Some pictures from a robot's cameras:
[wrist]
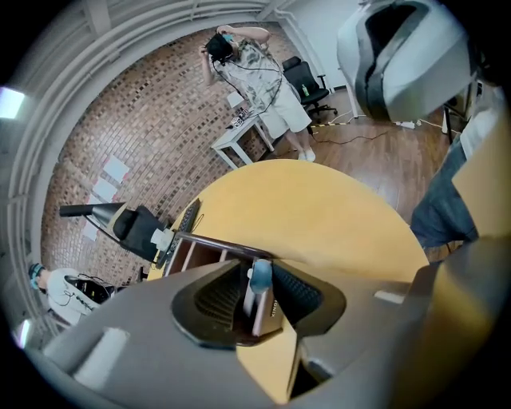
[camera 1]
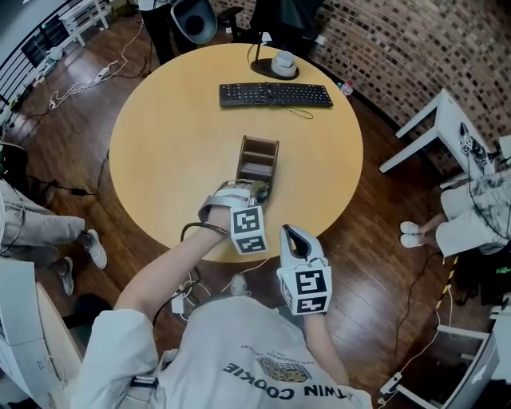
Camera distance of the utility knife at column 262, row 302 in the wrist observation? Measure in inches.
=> 4.4
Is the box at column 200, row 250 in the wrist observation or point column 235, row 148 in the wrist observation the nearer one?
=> box at column 200, row 250 in the wrist observation
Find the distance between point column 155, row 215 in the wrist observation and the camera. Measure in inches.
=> 51.0
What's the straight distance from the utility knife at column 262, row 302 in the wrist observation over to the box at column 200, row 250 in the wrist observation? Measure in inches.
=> 4.2
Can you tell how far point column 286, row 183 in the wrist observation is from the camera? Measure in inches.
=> 10.8
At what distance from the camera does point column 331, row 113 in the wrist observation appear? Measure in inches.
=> 66.2
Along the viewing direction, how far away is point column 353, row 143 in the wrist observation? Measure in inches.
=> 44.0
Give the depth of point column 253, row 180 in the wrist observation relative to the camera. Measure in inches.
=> 14.6
